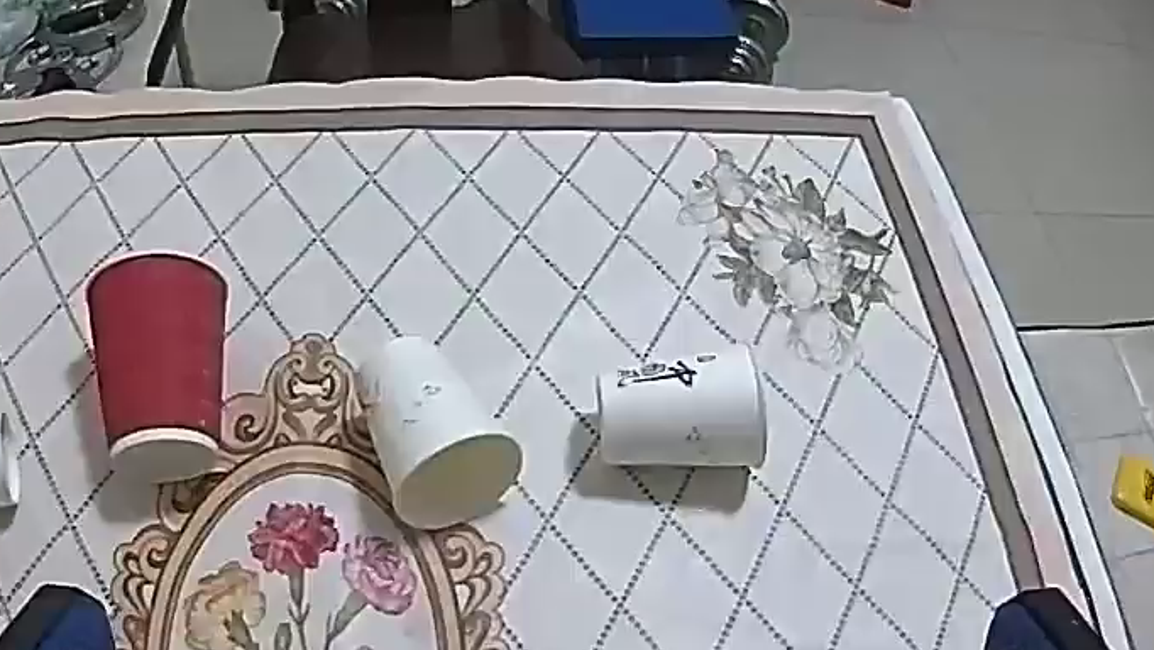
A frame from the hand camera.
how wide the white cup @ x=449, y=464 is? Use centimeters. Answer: 6.3 cm.
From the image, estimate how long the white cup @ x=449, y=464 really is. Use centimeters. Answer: 10.0 cm.
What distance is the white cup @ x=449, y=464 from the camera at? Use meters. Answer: 0.536 m.
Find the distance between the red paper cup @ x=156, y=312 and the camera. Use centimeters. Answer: 56.1 cm.
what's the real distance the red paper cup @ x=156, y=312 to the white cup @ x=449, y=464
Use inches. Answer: 7.4 in.
